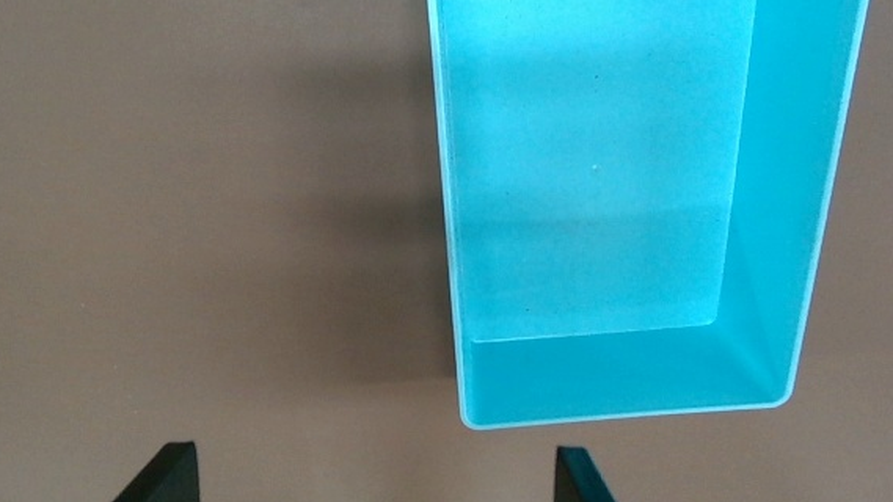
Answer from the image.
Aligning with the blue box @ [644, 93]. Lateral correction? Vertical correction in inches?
right: 7.0, up: 5.3
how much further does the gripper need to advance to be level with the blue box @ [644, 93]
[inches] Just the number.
11.8
